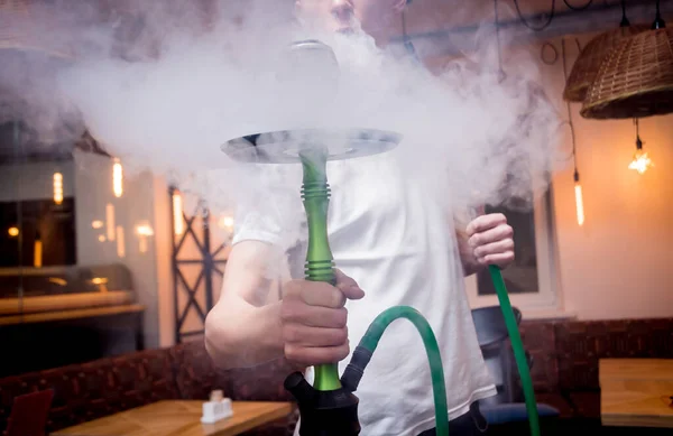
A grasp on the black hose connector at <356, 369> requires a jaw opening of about 21 mm.
